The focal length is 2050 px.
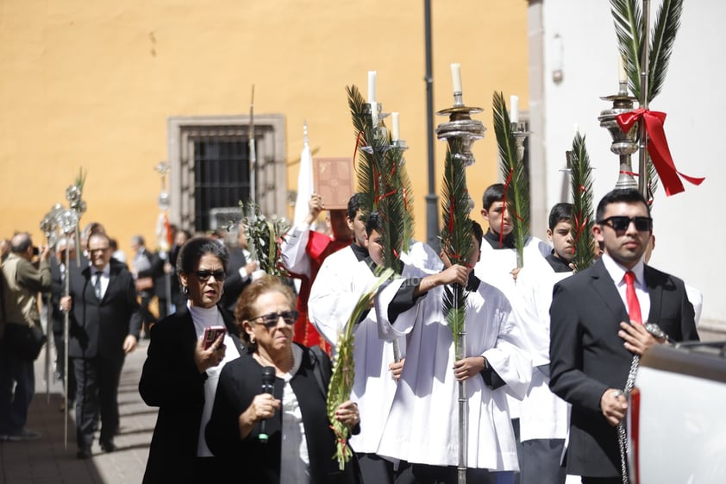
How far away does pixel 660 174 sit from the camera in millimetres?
10238

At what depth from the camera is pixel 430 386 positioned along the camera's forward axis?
32.8ft

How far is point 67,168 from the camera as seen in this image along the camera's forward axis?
3760 cm

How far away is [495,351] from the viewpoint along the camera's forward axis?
999 centimetres

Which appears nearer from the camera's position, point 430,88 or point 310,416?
point 310,416

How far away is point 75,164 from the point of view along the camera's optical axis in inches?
1478

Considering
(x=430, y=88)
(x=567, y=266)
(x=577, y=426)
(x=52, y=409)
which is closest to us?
(x=577, y=426)

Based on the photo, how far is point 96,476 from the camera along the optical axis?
16670mm

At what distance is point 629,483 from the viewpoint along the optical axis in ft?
26.7

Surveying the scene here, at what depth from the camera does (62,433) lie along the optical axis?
20.8 metres

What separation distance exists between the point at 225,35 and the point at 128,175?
3.16m

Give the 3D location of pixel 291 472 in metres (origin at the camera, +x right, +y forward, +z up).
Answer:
(-0.28, 7.88, -0.89)

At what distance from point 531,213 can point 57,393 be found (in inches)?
280

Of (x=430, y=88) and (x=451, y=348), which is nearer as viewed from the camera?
(x=451, y=348)

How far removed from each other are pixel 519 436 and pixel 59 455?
736cm

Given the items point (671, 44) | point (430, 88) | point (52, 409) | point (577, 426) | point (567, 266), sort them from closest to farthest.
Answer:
point (577, 426) < point (671, 44) < point (567, 266) < point (52, 409) < point (430, 88)

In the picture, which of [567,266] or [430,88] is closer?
[567,266]

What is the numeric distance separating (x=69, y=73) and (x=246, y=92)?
3.28 meters

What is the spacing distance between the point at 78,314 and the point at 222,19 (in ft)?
64.4

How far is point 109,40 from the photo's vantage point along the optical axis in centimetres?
3780

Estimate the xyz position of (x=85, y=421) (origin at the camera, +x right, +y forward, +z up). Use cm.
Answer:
(-247, 1826, -160)

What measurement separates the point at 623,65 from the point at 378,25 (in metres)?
28.1

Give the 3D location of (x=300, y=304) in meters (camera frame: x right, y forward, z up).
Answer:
(-0.44, 14.30, -0.44)
